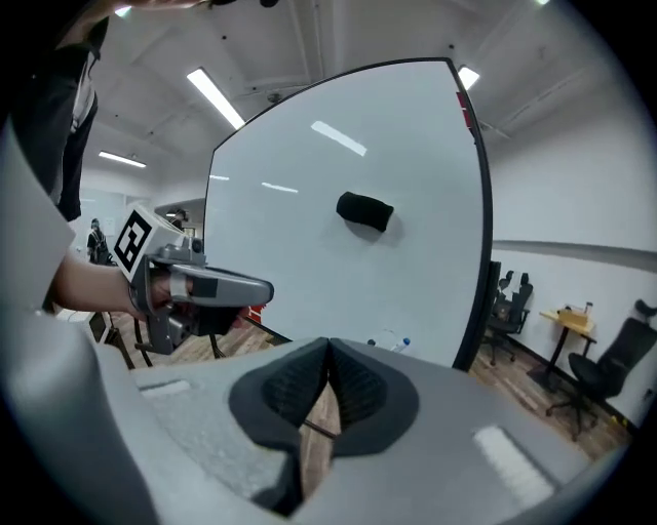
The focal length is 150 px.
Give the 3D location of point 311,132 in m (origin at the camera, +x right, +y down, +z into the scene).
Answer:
(-0.052, -0.386, 0.385)

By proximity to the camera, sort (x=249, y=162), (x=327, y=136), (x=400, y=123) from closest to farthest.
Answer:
(x=400, y=123) → (x=327, y=136) → (x=249, y=162)

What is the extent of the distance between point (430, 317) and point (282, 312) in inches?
16.50

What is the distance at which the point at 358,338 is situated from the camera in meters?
0.359

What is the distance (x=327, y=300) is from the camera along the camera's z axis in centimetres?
39.4

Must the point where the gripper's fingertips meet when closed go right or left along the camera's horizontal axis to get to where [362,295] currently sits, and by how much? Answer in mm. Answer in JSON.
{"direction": "right", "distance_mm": 85}

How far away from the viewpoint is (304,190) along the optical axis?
1.338 ft

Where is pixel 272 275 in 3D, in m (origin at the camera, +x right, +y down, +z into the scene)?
(-0.185, 0.047, 0.490)

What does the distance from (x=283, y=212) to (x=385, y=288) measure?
0.355 m

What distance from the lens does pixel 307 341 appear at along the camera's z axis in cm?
10.4

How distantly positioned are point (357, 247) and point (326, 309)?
7.11 inches

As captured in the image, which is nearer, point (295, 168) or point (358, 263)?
point (358, 263)

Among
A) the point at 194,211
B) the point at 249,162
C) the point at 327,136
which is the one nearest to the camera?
the point at 327,136

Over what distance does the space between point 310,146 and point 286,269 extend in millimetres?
375

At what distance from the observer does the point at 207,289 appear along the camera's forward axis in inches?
4.70

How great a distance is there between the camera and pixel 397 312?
0.311 m

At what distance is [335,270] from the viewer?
0.378 m

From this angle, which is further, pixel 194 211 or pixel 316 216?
pixel 194 211

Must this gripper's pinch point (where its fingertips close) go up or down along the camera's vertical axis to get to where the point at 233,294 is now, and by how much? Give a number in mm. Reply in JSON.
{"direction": "up", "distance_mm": 21}

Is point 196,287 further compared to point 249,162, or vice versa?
point 249,162

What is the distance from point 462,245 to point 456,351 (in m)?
0.226

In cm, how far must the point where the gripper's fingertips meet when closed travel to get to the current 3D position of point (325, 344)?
1.0

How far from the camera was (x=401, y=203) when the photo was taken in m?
0.294

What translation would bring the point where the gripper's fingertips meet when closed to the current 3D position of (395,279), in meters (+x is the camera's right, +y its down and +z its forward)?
(0.148, -0.014, 0.204)

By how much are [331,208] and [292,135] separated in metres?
0.313

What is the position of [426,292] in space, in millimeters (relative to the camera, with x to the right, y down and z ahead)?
(198, 65, 281)

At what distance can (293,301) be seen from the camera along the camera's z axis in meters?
0.455
